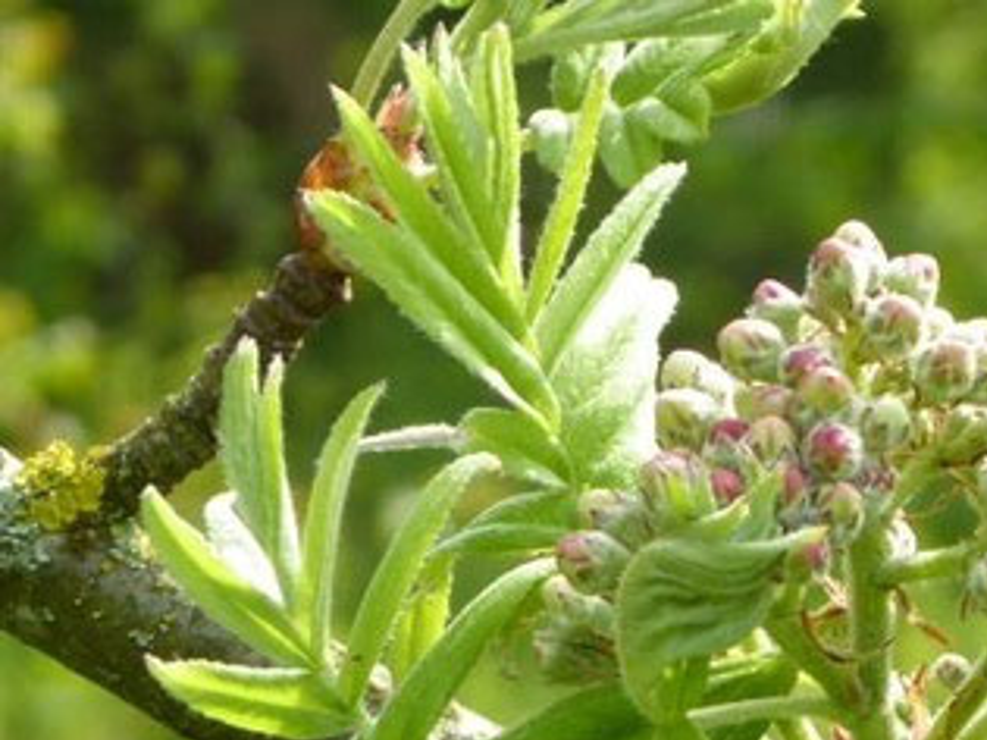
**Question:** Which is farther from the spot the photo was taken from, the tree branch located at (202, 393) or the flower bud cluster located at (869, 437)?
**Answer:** It would be the tree branch.

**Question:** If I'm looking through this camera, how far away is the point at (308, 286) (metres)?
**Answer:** 0.546 m, roughly.

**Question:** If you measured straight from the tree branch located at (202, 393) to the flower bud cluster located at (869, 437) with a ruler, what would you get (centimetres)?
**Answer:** It comes to 13.7 cm.

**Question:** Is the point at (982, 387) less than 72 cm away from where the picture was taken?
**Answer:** yep

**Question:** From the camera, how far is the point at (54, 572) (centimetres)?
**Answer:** 55.6 cm, roughly.

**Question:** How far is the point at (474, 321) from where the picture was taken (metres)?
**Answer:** Maybe 0.467 m.

